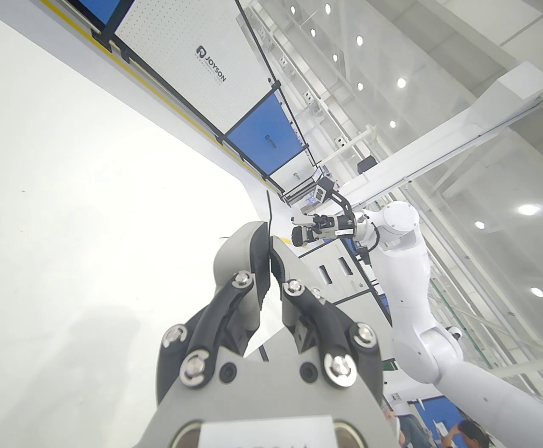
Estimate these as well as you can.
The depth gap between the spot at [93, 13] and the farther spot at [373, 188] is 2.0 meters.
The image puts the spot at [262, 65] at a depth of 1.8 meters.
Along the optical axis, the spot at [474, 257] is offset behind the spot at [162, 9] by 2.4 meters.
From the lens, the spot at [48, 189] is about 0.2 meters away.
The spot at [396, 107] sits 3.5 meters from the camera.
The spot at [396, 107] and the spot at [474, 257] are 3.2 meters apart.
